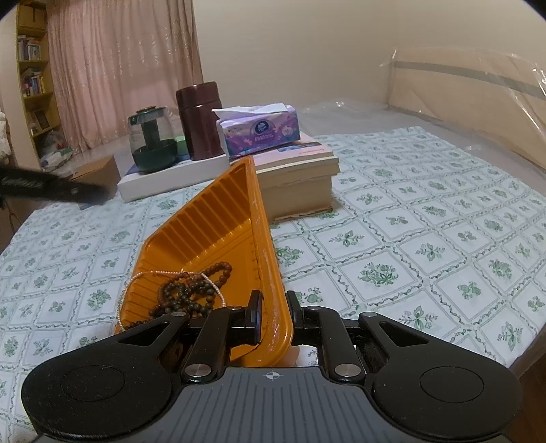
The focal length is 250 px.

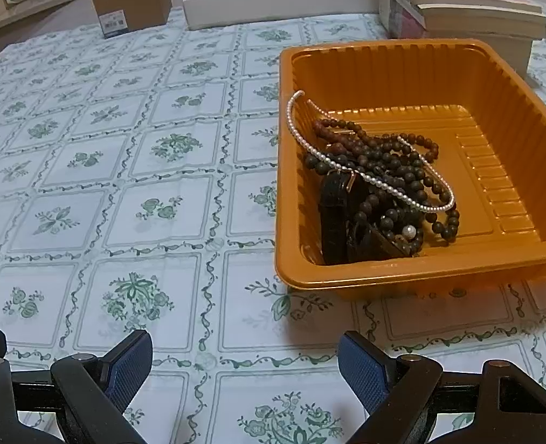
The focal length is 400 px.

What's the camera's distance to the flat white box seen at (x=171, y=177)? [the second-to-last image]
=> It's roughly 23.0 in from the lens.
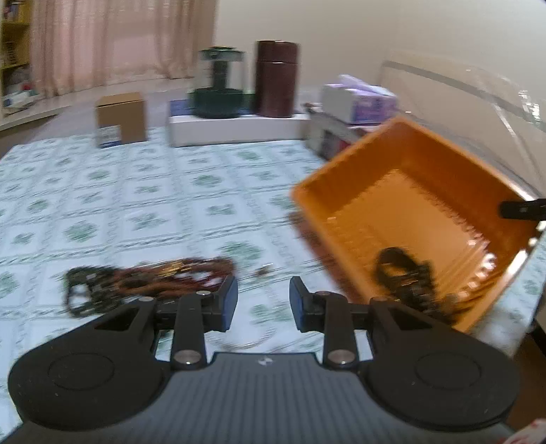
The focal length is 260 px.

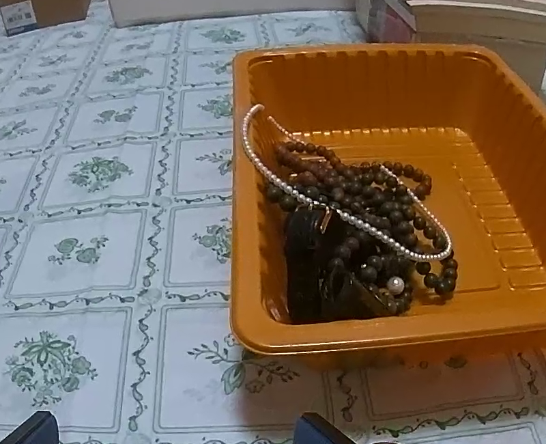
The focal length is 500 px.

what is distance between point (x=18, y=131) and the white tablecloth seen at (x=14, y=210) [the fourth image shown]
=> About 4.8 in apart.
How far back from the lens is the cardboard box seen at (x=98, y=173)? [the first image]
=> Approximately 22.8 in.
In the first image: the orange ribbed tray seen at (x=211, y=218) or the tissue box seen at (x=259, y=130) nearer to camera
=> The orange ribbed tray is in front.
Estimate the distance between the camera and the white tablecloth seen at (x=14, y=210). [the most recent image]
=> It's 13.2 in away.
